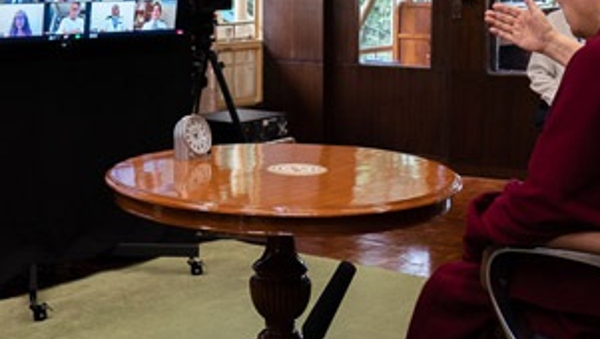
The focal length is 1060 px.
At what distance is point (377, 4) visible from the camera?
22.9ft

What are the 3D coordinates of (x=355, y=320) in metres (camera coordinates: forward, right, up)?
(3.77, 0.19, -0.52)

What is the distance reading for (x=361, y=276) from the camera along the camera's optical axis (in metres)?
4.31

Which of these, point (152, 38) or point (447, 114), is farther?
point (447, 114)

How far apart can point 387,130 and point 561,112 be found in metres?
4.97

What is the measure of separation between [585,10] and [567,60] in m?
0.13

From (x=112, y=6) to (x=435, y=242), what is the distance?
1.83 m

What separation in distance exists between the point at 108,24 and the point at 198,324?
1301 millimetres

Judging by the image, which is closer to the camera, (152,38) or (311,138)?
(152,38)

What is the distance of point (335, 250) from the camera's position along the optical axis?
15.6 ft

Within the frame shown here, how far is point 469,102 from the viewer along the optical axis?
6.53 m

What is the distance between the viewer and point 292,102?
24.1ft

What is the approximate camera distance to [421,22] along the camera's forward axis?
22.3ft

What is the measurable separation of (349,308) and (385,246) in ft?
3.11

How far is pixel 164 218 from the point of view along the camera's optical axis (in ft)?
7.99

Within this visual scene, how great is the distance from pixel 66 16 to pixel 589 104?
253cm

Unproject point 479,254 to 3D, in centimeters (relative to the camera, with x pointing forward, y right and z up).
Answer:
(223, 36, -17)

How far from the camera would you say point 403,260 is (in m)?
4.59

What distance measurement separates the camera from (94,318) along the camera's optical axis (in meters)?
3.73

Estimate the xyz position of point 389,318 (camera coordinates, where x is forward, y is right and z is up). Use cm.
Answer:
(381, 31, -52)
